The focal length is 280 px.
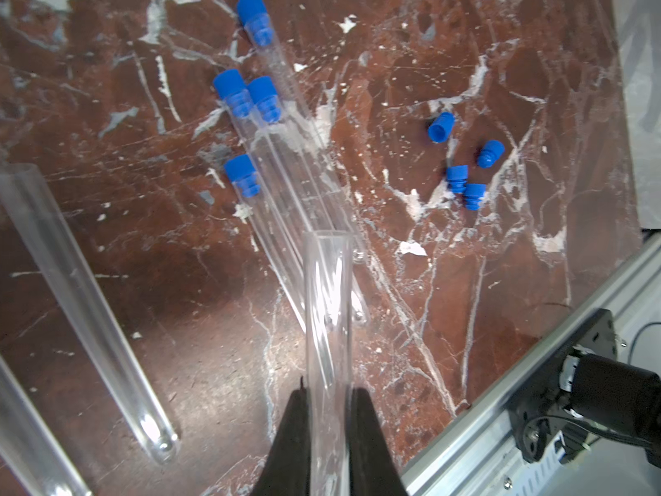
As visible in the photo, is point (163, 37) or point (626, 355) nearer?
point (163, 37)

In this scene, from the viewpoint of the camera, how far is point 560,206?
311mm

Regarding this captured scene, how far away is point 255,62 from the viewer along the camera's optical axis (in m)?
0.17

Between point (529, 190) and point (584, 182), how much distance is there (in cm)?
11.2

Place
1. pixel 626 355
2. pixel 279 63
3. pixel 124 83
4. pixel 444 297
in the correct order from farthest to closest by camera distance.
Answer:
1. pixel 626 355
2. pixel 444 297
3. pixel 279 63
4. pixel 124 83

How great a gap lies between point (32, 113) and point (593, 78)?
0.52m

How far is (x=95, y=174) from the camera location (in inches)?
5.37

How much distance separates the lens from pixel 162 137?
14.8 cm

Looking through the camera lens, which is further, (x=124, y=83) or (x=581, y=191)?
(x=581, y=191)

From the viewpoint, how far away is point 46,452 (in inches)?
5.16

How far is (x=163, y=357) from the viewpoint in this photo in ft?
0.49

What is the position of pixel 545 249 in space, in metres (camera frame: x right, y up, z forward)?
(0.232, -0.001, 0.300)

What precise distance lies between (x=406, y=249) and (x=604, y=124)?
0.35 m

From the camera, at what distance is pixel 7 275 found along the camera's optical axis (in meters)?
0.12

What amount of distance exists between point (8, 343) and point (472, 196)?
0.974ft

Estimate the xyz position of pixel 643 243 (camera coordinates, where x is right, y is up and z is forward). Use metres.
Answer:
(0.474, 0.007, 0.420)

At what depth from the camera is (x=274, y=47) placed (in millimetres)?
165
